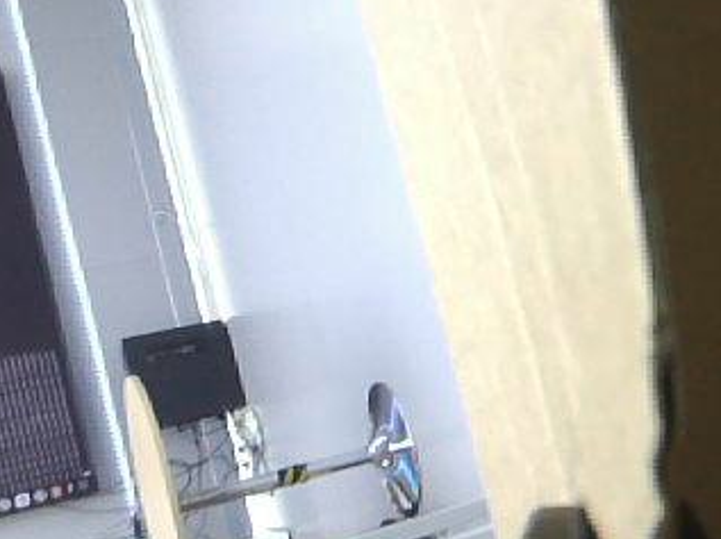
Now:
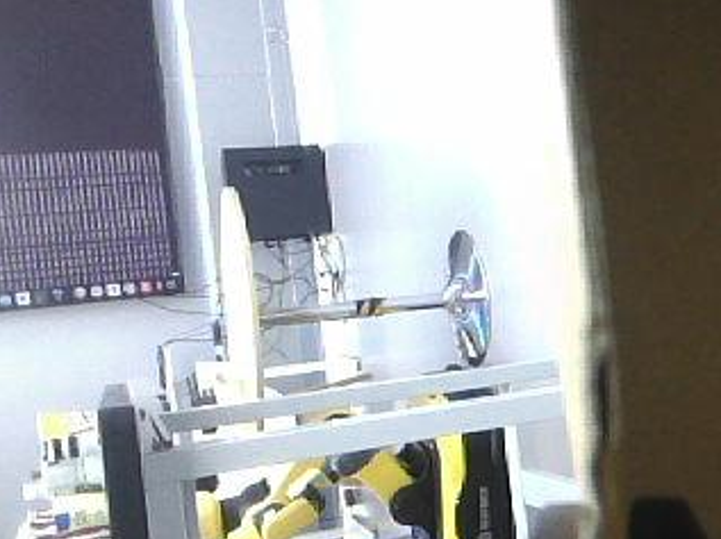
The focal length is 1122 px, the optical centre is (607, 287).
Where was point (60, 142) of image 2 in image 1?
out of view
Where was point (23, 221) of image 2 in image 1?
out of view
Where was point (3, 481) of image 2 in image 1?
out of view
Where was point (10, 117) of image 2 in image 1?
out of view
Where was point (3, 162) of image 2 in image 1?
out of view
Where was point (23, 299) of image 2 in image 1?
out of view
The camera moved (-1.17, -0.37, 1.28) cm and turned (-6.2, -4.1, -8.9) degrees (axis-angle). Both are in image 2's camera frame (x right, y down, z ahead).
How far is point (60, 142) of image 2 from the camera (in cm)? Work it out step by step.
Match in image 1: out of view, so can't triangulate
Estimated depth: about 436.1 cm
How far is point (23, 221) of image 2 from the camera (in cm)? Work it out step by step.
Match in image 1: out of view, so can't triangulate
Estimated depth: about 432.6 cm
